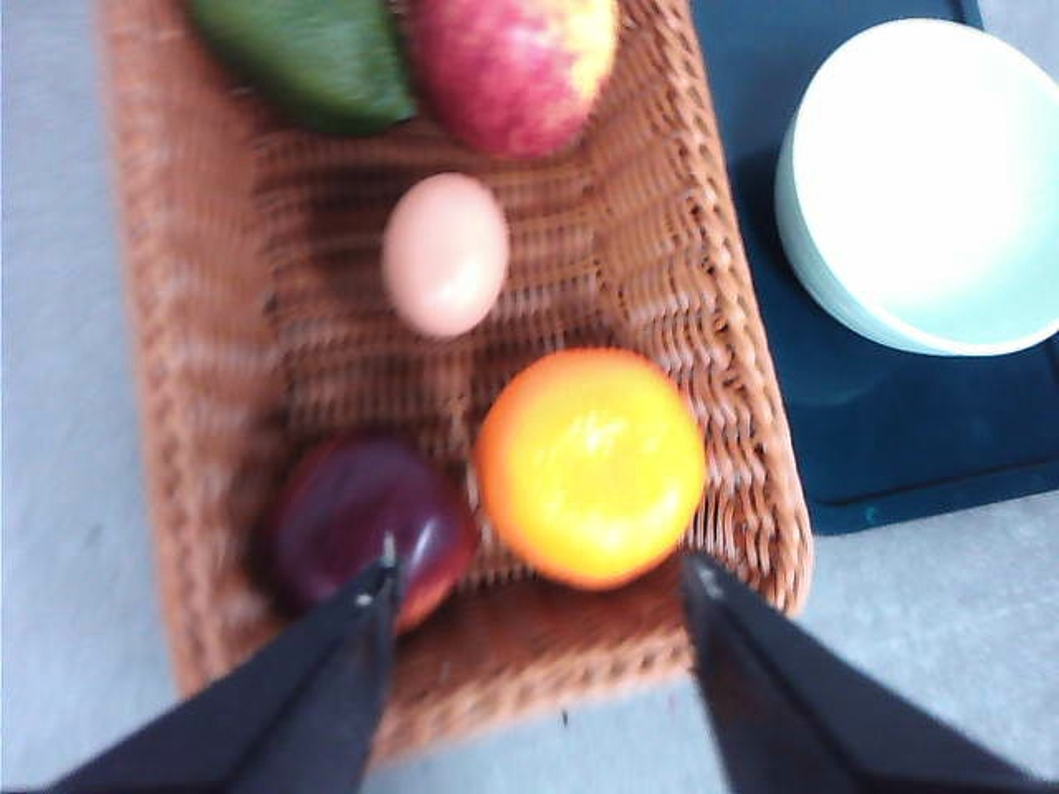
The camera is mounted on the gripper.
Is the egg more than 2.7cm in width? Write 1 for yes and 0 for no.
1
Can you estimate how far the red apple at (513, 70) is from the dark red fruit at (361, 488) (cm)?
about 14.4cm
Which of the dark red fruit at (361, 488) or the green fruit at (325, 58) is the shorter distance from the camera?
the dark red fruit
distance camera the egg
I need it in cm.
about 25.7cm
